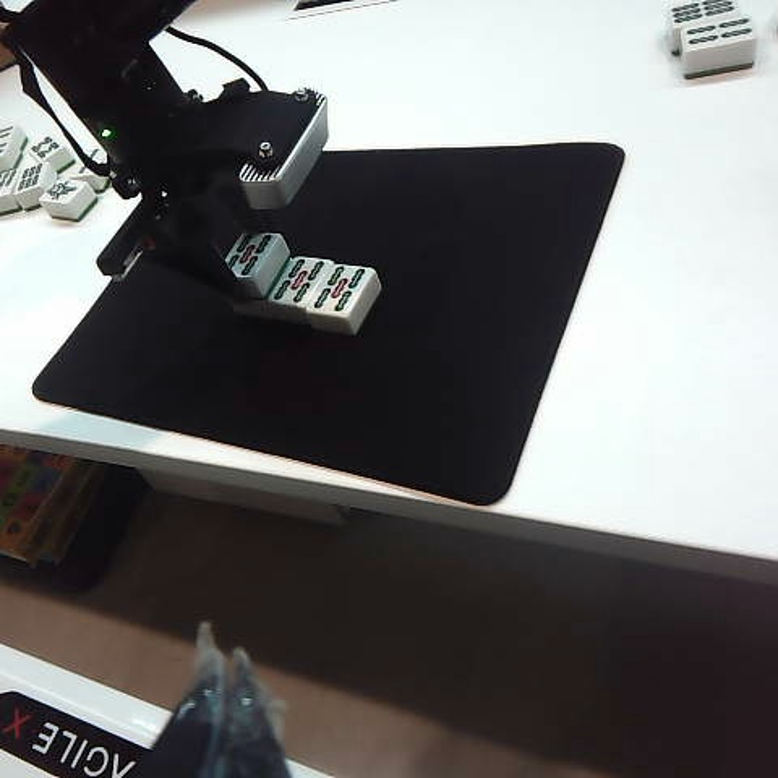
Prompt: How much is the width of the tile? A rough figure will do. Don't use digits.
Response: Four centimetres.

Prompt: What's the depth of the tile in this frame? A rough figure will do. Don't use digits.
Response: Forty-nine centimetres.

